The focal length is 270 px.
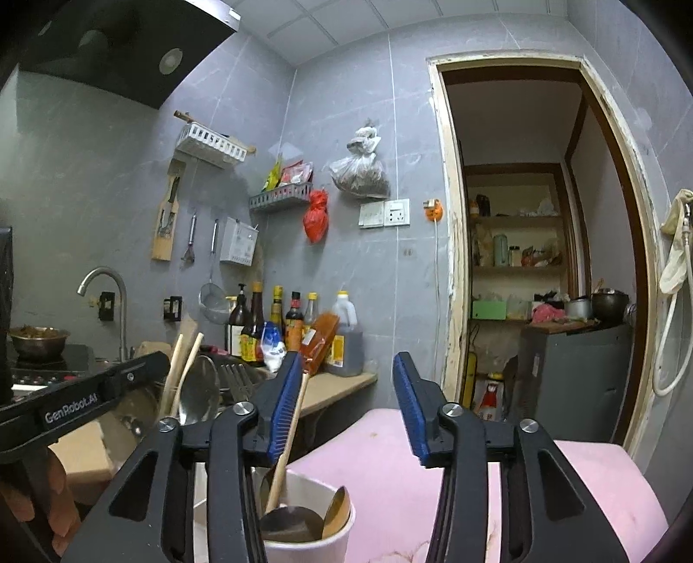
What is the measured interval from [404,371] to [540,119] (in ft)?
7.446

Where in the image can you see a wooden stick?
[288,442]

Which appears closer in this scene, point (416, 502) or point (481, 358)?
point (416, 502)

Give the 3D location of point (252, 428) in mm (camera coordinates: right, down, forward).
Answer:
(-29, 45, 73)

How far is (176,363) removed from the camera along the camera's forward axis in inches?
6.87

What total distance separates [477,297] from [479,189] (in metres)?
0.880

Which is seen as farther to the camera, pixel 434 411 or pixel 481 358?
pixel 481 358

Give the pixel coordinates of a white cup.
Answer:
[318,546]

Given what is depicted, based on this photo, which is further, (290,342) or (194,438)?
(290,342)

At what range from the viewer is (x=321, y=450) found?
32.3 cm

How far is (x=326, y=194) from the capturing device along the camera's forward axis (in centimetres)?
93.1

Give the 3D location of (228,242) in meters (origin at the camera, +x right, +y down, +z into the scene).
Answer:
(-0.410, -0.166, 0.881)

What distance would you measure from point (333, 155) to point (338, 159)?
0.117ft

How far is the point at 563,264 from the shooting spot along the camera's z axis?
1460 mm

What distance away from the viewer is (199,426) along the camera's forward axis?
72 millimetres

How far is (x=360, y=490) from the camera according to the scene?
23.3 cm

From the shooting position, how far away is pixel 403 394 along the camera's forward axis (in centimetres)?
9.4

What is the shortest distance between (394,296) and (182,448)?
0.761 metres

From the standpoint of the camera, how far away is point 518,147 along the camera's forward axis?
61.60 inches
